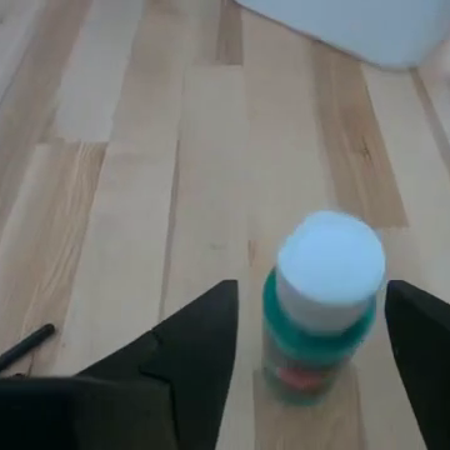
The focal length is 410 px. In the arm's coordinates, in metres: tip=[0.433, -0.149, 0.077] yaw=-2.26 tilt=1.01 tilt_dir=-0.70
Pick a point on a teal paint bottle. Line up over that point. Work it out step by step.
Teal paint bottle: pixel (318, 328)
Spot straight below the gripper: (321, 299)
Error right in the picture ≈ -0.002 m
Error up in the picture ≈ -0.009 m
Picture right, in the arm's axes = (cos(yaw), sin(yaw)) = (cos(-2.26), sin(-2.26)) = (-0.636, -0.772)
Picture up, in the arm's axes = (-sin(yaw), cos(yaw)) = (0.772, -0.636)
Move = error right * picture right + error up * picture up = -0.002 * (-0.636, -0.772) + (-0.009) * (0.772, -0.636) = (-0.006, 0.007) m
New position = tip + move = (0.433, -0.149) + (-0.006, 0.007) = (0.427, -0.142) m
Distance to move = sqrt((-0.006)^2 + 0.007^2) = 0.009 m
Lined up already (within 0.02 m)? 0.009 < 0.02, so yes
